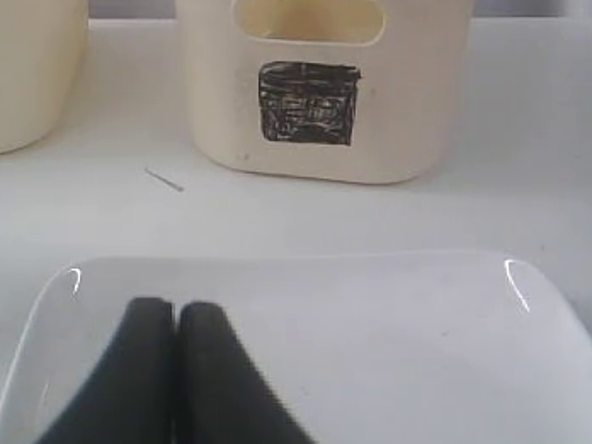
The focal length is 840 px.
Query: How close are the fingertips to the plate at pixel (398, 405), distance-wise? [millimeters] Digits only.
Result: 272
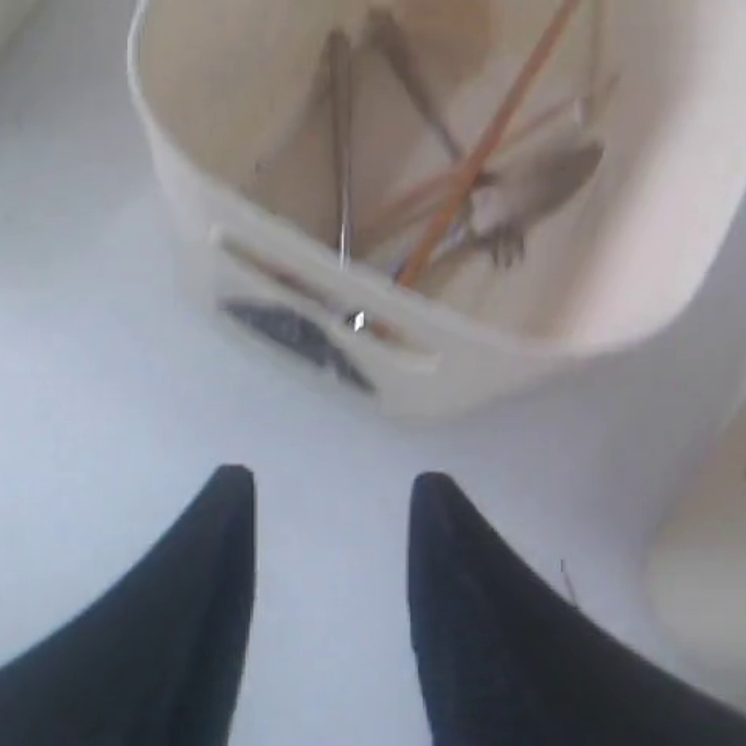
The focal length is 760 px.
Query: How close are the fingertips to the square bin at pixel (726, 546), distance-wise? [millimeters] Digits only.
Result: 228
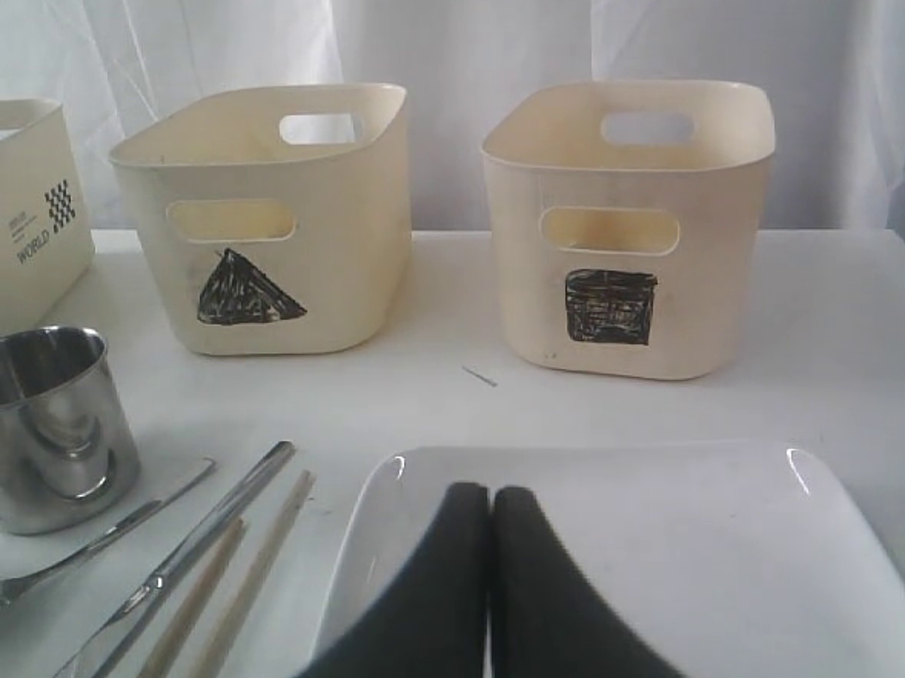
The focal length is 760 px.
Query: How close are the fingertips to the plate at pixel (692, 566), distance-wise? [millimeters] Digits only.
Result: 279
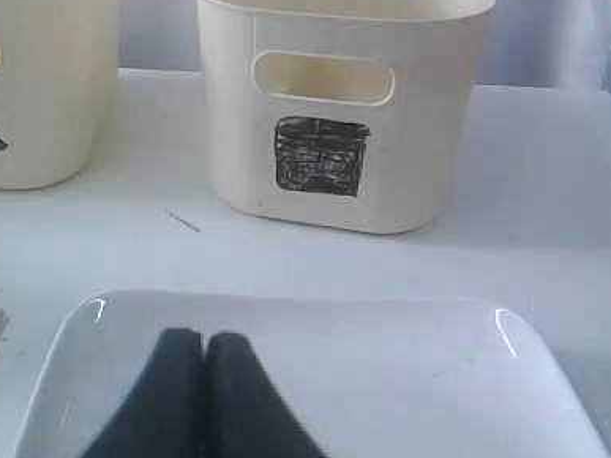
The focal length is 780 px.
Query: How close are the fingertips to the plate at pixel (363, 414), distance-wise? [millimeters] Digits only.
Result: 279
